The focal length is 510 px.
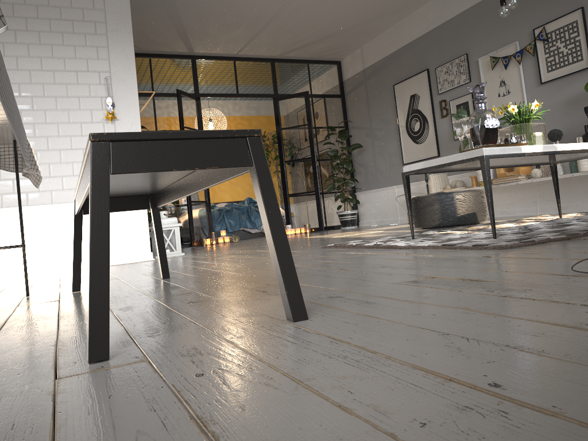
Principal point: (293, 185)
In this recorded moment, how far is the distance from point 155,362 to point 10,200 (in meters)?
4.03

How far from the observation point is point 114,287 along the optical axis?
2.45m

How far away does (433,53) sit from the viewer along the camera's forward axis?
274 inches

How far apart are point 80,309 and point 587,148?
2.92m

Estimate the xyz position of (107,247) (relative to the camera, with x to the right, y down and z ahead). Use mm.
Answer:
(-376, 124, 1024)

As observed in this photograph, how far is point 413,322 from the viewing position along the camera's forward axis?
1021mm

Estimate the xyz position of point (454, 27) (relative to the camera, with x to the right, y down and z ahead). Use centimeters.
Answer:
(208, -205, 658)

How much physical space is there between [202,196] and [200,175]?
610 centimetres

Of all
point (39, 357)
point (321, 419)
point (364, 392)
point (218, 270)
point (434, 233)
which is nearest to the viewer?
point (321, 419)

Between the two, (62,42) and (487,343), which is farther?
(62,42)

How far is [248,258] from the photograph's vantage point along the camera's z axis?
3660 millimetres

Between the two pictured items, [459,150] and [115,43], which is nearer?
[115,43]

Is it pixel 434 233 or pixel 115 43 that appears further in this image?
pixel 115 43

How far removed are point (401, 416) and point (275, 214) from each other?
67cm

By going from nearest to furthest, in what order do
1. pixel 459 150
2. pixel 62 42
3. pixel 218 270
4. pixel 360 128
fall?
pixel 218 270
pixel 62 42
pixel 459 150
pixel 360 128

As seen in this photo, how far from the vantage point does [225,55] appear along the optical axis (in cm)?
825

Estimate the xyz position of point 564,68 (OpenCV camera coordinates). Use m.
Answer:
(2.76, -1.20, 5.19)

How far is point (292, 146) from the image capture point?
843cm

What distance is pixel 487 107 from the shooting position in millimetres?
6144

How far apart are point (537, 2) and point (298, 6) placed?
2.84 m

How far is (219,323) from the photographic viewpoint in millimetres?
1226

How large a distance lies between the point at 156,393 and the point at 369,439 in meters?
0.36

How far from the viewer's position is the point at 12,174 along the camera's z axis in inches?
171
